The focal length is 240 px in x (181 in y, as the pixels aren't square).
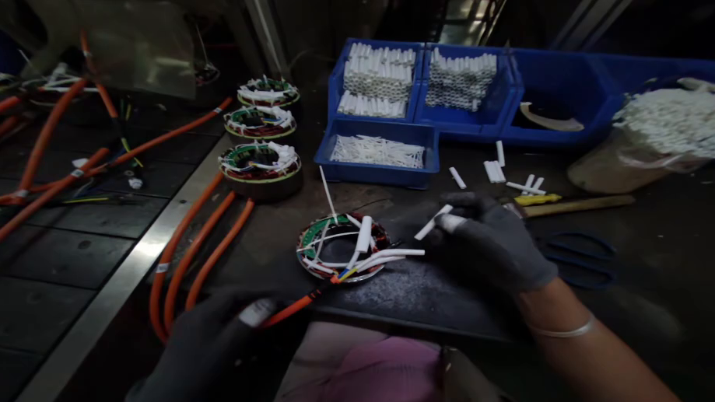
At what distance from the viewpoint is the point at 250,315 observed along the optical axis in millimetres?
218

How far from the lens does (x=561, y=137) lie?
1.480 ft

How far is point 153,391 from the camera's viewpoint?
0.621ft

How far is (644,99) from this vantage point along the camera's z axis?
0.328m

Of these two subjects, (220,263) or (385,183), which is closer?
(220,263)

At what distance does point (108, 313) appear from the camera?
31.0 centimetres

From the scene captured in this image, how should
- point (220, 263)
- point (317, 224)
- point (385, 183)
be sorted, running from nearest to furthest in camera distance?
point (317, 224)
point (220, 263)
point (385, 183)

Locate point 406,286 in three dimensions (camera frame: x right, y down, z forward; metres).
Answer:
(0.069, 0.160, 0.322)

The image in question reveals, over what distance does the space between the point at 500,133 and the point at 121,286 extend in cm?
68.7

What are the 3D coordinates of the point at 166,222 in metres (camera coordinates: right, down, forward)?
(-0.313, 0.049, 0.408)

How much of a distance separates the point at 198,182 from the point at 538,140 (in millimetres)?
614

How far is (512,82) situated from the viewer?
0.448 m

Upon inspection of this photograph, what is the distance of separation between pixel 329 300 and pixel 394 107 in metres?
0.471

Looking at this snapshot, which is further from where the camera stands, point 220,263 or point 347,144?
point 347,144

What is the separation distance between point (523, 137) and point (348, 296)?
1.543 ft

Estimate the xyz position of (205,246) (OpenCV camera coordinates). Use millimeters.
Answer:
(-233, 94, 372)

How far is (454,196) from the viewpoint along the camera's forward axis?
0.924ft

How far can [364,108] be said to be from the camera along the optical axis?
497mm

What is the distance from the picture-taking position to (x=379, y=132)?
499mm

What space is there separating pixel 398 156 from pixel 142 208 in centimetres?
46.3

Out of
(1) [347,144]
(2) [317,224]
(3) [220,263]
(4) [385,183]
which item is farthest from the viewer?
(1) [347,144]

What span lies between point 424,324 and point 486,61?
630mm
